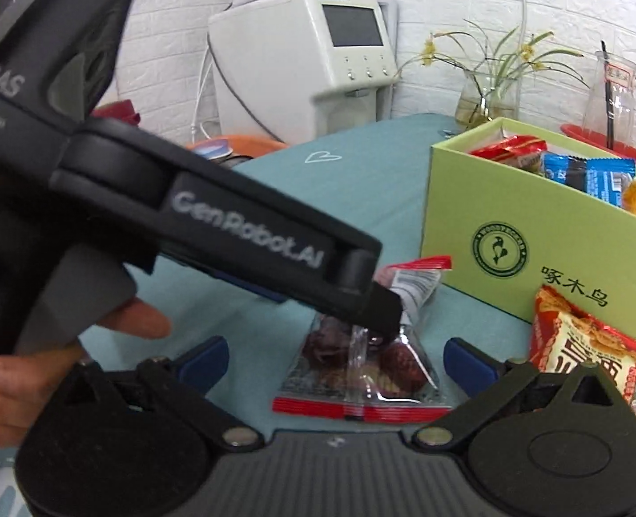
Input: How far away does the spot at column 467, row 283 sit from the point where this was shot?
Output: about 7.9 inches
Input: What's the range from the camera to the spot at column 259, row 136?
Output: about 30.6 inches
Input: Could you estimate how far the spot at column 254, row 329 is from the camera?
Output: about 7.7 inches
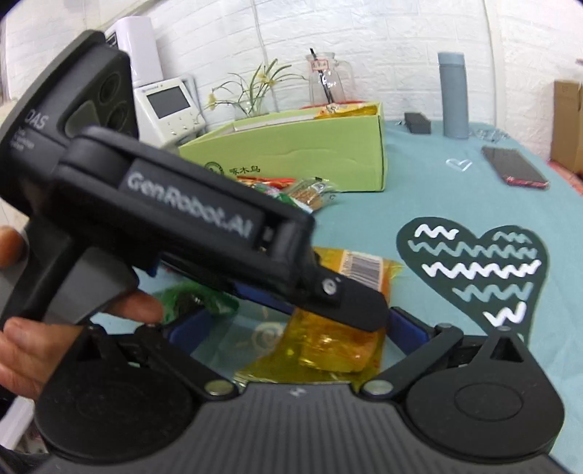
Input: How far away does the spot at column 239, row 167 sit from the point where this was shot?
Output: about 13.6 inches
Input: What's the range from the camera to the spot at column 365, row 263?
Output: about 6.1 inches
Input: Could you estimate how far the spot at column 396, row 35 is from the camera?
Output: about 21.7 inches
